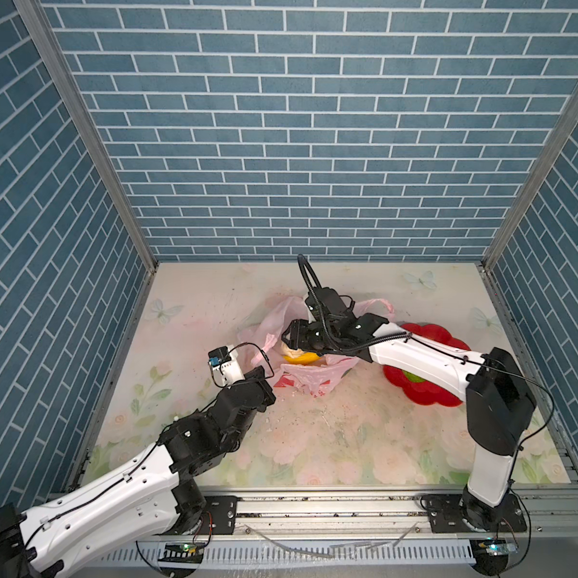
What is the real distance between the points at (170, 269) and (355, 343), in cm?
83.6
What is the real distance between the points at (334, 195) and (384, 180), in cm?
14.8
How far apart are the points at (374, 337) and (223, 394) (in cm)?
26.7
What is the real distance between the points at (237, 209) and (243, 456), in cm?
70.1
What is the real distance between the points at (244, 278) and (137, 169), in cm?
44.9
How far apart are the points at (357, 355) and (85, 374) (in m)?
0.721
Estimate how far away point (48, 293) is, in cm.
77.1
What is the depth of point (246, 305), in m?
1.118
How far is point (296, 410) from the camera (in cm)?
90.1
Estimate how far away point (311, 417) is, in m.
0.891
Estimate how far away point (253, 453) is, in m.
0.837
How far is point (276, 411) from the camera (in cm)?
89.8
